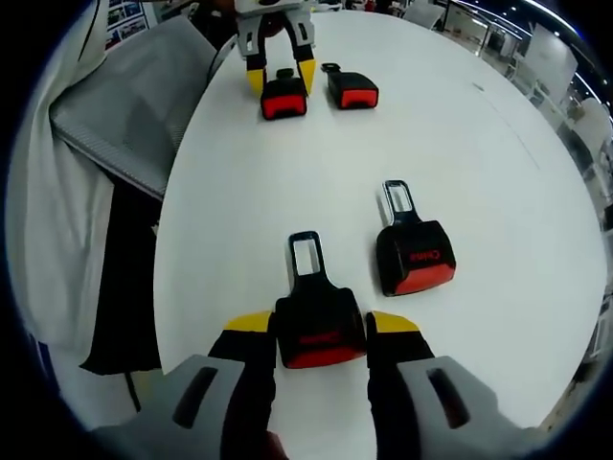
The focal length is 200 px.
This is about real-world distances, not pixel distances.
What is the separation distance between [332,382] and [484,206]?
0.709 feet

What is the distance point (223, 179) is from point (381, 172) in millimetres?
145

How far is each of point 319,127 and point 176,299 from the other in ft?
0.69

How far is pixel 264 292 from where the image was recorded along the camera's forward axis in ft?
0.43

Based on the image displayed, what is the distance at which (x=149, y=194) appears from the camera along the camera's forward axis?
0.565 ft

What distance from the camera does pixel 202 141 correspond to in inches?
7.88

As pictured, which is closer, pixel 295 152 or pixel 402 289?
pixel 402 289

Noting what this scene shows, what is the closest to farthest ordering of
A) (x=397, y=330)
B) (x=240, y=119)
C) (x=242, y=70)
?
(x=397, y=330)
(x=240, y=119)
(x=242, y=70)

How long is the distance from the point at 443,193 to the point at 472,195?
42 millimetres

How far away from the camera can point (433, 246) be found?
0.12 meters

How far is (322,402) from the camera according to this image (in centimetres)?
9.8

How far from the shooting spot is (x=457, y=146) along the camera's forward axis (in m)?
0.19

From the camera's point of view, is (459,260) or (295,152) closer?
(459,260)

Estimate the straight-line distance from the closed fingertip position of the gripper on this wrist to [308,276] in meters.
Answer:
0.03

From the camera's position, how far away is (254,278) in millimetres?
135

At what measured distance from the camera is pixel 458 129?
0.678 feet

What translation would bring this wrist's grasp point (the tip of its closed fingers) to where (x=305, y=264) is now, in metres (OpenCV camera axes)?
(-0.008, -0.039, 0.012)

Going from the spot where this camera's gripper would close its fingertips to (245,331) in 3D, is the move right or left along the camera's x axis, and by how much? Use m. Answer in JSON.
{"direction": "left", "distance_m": 0.036}

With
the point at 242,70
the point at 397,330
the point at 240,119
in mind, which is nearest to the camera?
the point at 397,330

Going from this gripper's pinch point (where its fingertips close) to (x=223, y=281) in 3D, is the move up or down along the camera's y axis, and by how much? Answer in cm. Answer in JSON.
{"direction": "up", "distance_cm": 2.5}

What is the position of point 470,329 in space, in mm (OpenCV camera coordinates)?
(128, 80, 111)

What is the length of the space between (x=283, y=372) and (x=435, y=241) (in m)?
0.13

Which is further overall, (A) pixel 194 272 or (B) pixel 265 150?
(B) pixel 265 150

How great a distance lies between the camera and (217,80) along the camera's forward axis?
27.9cm

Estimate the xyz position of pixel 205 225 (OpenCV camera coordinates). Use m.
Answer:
(-0.088, -0.004, 0.153)

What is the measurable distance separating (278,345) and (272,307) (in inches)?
1.04

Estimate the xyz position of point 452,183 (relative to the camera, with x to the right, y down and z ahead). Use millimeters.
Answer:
(144, -47, 167)
